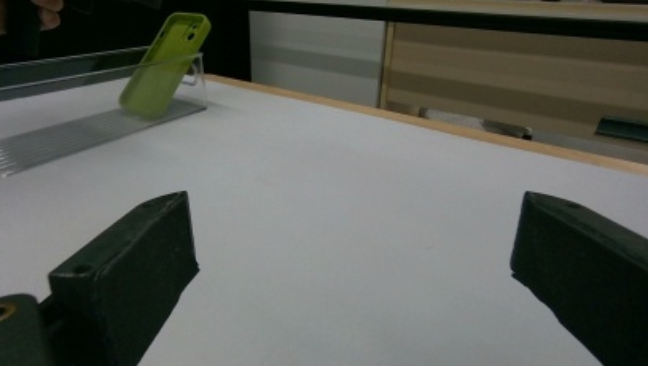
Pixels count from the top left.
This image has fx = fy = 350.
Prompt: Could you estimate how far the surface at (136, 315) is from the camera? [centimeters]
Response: 6.5 cm

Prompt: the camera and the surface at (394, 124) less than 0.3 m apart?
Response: no

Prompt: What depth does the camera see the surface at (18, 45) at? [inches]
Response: 13.4 in

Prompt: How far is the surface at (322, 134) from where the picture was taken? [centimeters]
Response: 41.1 cm

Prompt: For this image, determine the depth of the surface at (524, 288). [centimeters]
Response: 21.0 cm

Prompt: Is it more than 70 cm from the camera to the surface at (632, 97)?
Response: yes

